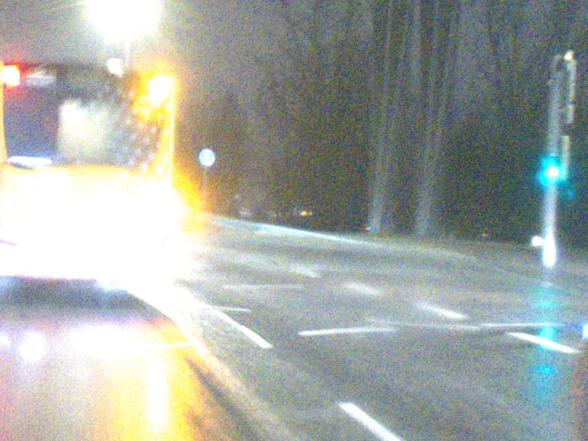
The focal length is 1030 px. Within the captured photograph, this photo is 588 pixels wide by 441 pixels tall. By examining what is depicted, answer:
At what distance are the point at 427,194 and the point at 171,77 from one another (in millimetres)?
29823

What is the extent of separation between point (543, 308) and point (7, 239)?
27.5 ft

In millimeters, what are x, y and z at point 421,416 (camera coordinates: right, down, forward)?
(910, 1342, 7596)

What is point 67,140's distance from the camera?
41.5 ft

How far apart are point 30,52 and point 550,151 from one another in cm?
1920

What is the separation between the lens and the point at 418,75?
42569 millimetres

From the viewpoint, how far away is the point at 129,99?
12.8 meters

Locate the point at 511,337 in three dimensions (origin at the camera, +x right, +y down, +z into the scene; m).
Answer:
(2.52, 1.30, 12.38)

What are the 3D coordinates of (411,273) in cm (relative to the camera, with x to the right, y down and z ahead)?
(246, 107, 2221)

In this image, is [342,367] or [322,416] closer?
[322,416]

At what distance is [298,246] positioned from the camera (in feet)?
97.4

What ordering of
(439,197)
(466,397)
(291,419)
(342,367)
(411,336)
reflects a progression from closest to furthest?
(291,419) < (466,397) < (342,367) < (411,336) < (439,197)

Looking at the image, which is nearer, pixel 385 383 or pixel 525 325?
pixel 385 383

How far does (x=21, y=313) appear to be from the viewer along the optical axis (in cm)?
1231

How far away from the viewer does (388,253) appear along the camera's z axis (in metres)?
28.6

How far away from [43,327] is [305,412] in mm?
6032

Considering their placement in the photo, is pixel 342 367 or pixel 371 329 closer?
pixel 342 367

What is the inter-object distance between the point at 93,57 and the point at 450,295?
7821mm

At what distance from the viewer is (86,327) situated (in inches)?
493

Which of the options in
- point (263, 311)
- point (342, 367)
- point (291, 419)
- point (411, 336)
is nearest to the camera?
point (291, 419)

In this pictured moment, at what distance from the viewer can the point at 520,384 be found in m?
8.91

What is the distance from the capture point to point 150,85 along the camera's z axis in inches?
508

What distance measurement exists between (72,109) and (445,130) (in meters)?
31.1
